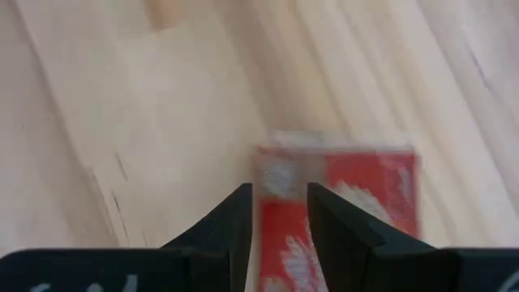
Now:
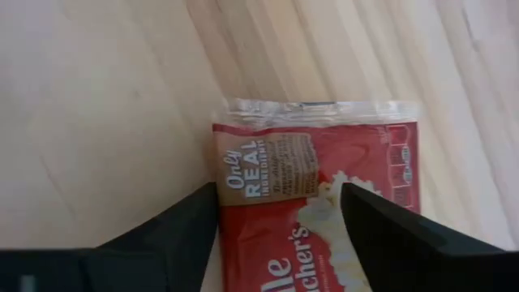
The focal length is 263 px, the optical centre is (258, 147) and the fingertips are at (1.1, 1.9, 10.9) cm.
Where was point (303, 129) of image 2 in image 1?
[316, 149]
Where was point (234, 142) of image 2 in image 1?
[270, 160]
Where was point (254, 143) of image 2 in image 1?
[283, 160]
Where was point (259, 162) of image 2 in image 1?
[285, 172]
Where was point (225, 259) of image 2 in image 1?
[263, 239]
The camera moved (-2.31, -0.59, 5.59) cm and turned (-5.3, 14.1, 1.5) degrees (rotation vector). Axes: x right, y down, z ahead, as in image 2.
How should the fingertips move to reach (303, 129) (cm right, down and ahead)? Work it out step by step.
Same point in image 1: (316, 149)
Lens distortion: small
Without the rotation = (316, 149) rotated by (5.3, -14.1, -1.5) degrees = (250, 124)
Disparity in x = 250 - 303 = -53 px
Pixels from centre = 250 - 258 = -8 px
Depth = (focal length * move right - pixels from centre * move ahead) / disparity = (263 * (-2.31) - (-8) * 5.59) / (-53) = (-607.53 - (-44.72)) / (-53) = -562.81 / (-53) = 10.6 cm
Right of the camera = (x - centre x) * depth / focal length = (303 - 258) * 10.6 / 263 = 1.8 cm
Down from the camera = (y - centre y) * depth / focal length = (129 - 147) * 10.6 / 263 = -0.7 cm
From the fingertips = (right, down, depth) - fingertips = (1.8, -0.7, 10.6) - (1.1, 1.9, 10.9) = (0.7, -2.6, -0.3) cm
Between the fingers? no
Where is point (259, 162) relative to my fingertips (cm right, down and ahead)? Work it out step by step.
Same point in image 1: (285, 172)
Lens distortion: small
Without the rotation = (285, 172) rotated by (5.3, -14.1, -1.5) degrees = (220, 148)
Disparity in x = 220 - 259 = -39 px
Pixels from centre = 220 - 258 = -38 px
Depth = (focal length * move right - pixels from centre * move ahead) / disparity = (263 * (-2.31) - (-38) * 5.59) / (-39) = (-607.53 - (-212.42)) / (-39) = -395.11 / (-39) = 10.1 cm
Right of the camera = (x - centre x) * depth / focal length = (259 - 258) * 10.1 / 263 = 0.0 cm
Down from the camera = (y - centre y) * depth / focal length = (162 - 147) * 10.1 / 263 = 0.6 cm
From the fingertips = (right, down, depth) - fingertips = (0.0, 0.6, 10.1) - (1.1, 1.9, 10.9) = (-1.1, -1.3, -0.8) cm
Between the fingers? maybe
